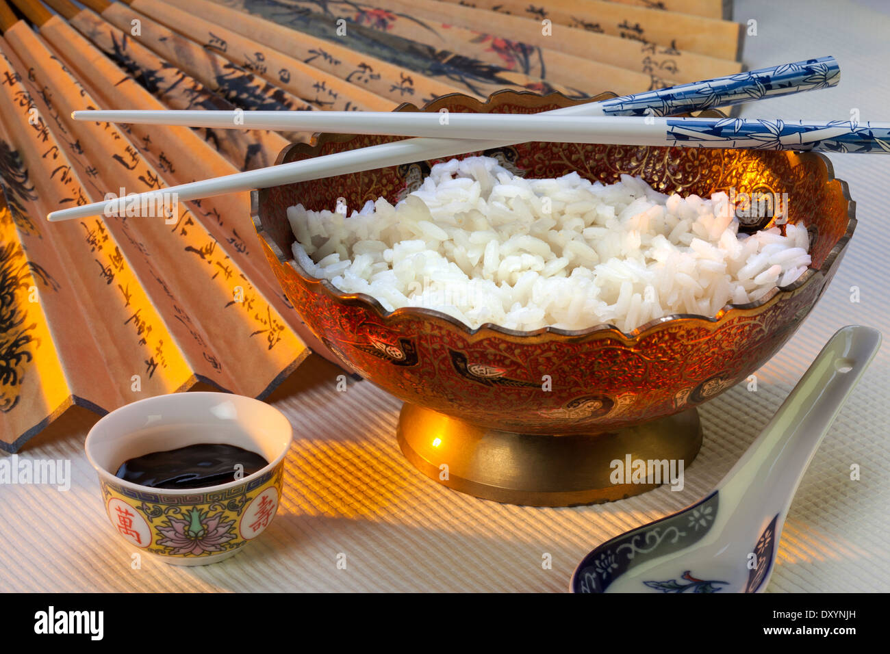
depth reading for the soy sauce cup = 308 millimetres.
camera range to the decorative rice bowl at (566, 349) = 297 millimetres.
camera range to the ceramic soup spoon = 329 millimetres.
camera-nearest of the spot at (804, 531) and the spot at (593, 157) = The spot at (804, 531).
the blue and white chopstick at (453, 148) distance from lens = 347 millimetres.
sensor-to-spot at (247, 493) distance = 313 millimetres.
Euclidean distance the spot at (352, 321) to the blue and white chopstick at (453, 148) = 62 millimetres.
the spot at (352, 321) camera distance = 312 millimetres.
